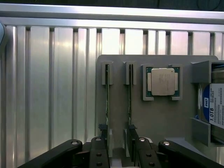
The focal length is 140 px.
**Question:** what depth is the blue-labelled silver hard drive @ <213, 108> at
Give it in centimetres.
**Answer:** 19.4 cm

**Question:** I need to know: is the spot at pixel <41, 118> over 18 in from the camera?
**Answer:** No

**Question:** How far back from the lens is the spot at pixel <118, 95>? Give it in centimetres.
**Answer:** 23.0 cm

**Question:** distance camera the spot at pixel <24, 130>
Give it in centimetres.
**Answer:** 23.3 cm

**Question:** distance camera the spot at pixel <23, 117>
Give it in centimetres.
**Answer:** 23.2 cm

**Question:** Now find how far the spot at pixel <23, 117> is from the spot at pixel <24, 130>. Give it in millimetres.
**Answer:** 22 mm

